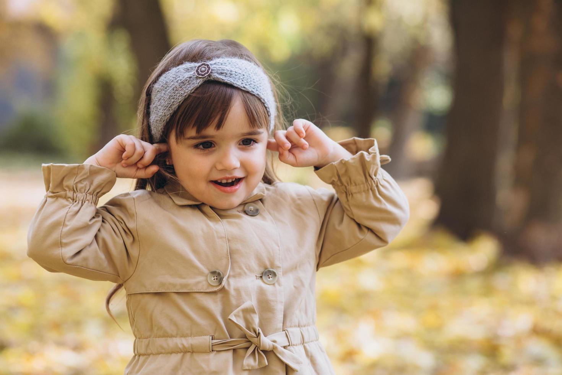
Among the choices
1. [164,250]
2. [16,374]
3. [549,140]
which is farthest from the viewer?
[549,140]

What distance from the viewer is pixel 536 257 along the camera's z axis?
18.4 ft

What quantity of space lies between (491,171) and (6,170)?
1332 centimetres

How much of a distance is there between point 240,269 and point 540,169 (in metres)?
4.61

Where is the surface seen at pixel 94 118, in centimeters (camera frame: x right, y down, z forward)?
(-554, -205, 1792)

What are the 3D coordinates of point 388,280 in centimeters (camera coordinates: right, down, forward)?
(100, 86, 558)

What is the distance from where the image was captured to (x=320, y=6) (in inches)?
489

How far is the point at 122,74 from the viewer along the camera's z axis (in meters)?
13.3

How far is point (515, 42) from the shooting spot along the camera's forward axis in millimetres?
6625

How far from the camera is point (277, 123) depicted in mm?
2191

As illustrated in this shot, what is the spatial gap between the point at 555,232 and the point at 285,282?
180 inches

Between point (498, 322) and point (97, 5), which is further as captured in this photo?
point (97, 5)

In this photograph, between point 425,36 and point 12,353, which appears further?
point 425,36

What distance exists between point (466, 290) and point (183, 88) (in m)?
4.01

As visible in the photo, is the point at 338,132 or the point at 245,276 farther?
the point at 338,132

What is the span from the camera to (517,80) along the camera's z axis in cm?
586

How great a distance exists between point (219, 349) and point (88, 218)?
0.54 metres

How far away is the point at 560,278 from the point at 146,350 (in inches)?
176

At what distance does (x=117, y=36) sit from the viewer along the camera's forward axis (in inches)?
515

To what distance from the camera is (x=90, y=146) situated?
18125 millimetres

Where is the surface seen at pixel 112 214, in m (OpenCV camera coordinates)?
(-0.52, 0.08, 1.85)

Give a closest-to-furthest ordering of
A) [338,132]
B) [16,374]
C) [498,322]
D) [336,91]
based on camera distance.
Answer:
[16,374], [498,322], [336,91], [338,132]

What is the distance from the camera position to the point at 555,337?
13.0 ft
